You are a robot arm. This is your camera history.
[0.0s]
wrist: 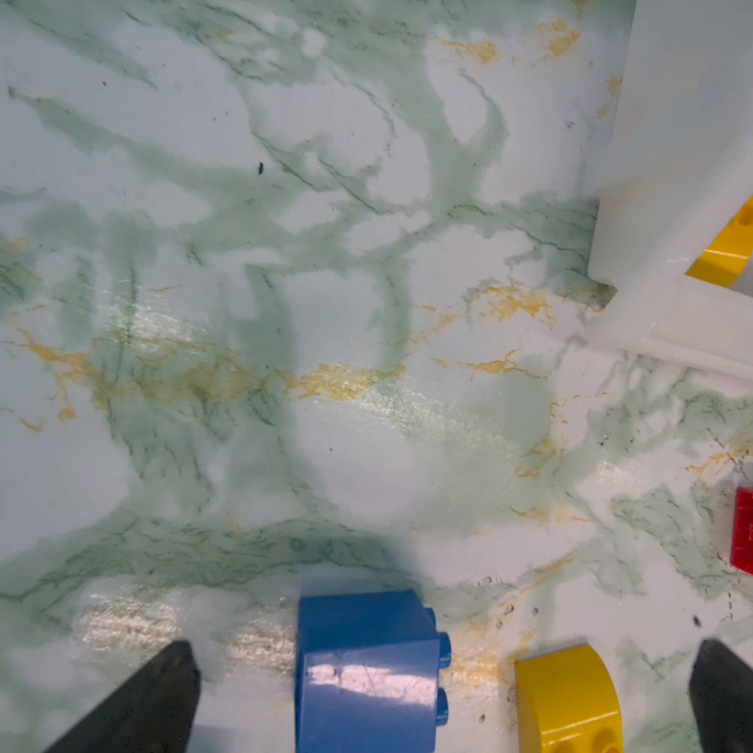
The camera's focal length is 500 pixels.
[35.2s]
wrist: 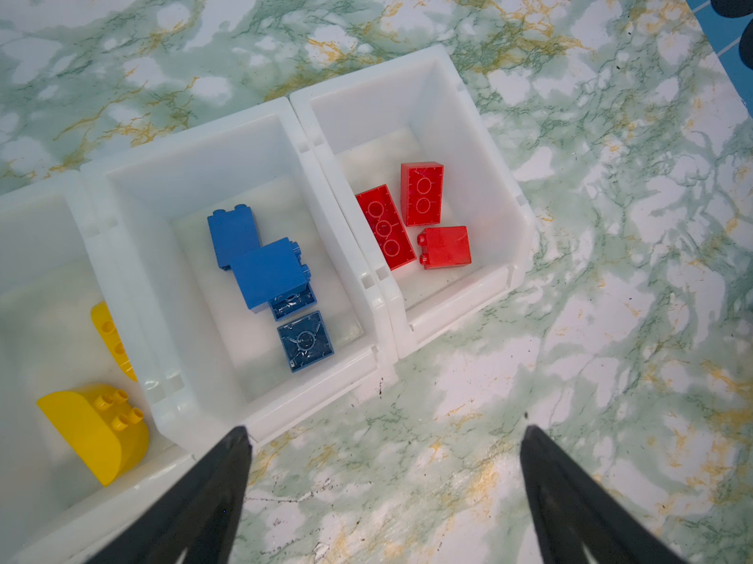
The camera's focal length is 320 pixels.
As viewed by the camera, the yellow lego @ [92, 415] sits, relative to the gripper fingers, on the left.
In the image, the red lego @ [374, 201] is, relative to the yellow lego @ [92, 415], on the right.
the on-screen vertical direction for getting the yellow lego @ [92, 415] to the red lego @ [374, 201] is up
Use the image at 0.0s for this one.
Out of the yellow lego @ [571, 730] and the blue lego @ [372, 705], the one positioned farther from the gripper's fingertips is the yellow lego.
